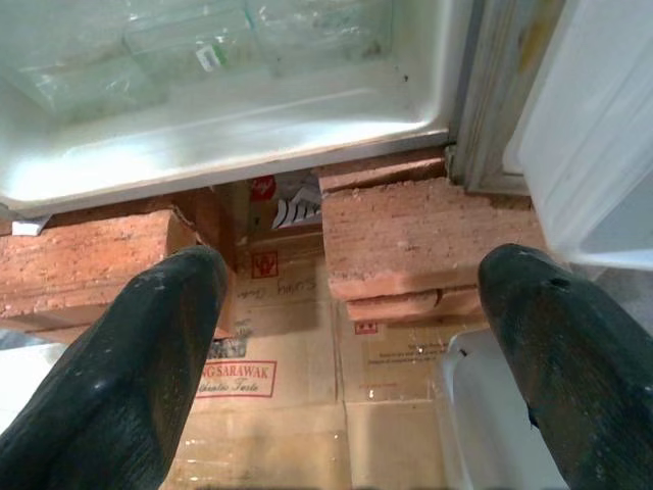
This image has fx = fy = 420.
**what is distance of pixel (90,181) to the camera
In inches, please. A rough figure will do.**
About 16 inches

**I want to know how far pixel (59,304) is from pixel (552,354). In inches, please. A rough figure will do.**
About 18 inches

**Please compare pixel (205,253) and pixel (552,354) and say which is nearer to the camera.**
Pixel (552,354)

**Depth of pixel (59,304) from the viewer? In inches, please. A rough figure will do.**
About 16 inches

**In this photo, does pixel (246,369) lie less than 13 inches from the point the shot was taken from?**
No

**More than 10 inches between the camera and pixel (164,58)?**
Yes

